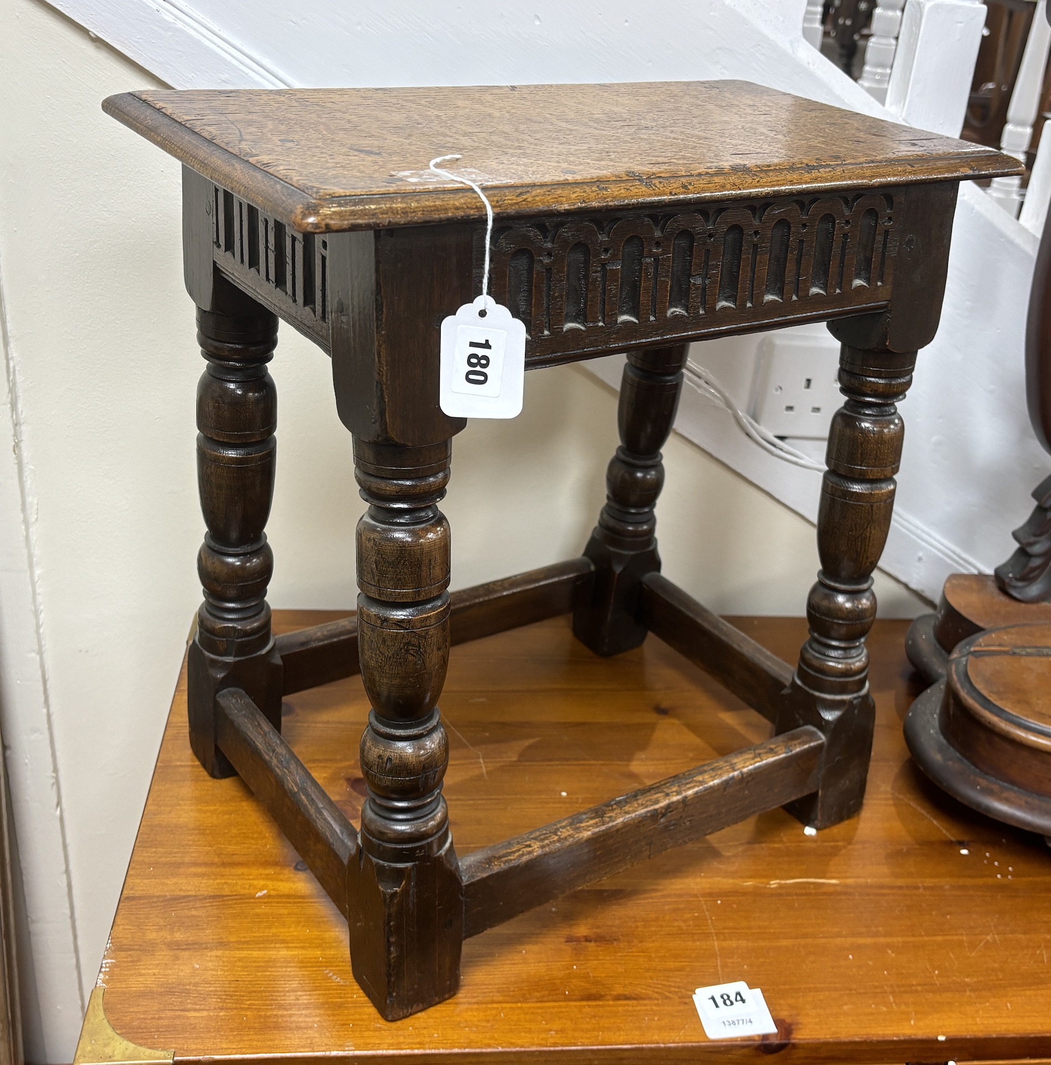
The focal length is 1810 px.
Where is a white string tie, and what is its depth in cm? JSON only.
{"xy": [484, 202], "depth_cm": 80.0}
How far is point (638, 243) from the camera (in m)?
0.872
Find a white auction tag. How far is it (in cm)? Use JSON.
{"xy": [483, 361], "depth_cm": 83.4}
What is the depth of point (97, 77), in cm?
114.7
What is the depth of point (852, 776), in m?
1.119
